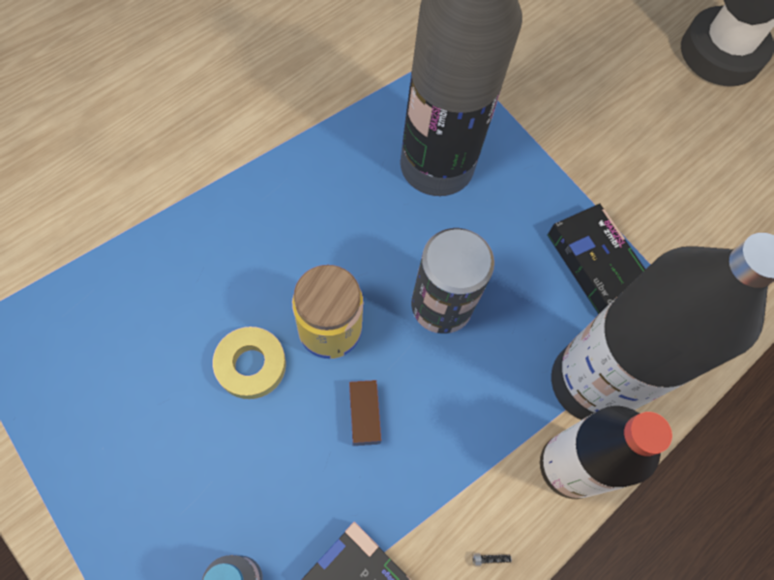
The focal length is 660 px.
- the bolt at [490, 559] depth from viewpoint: 61.2 cm
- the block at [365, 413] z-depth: 64.4 cm
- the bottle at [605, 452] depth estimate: 51.4 cm
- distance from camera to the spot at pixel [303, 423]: 65.8 cm
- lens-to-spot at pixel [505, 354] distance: 69.6 cm
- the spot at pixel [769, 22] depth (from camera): 77.1 cm
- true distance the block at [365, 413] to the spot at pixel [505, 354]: 16.3 cm
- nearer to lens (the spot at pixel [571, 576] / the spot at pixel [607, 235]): The spot at pixel [607, 235]
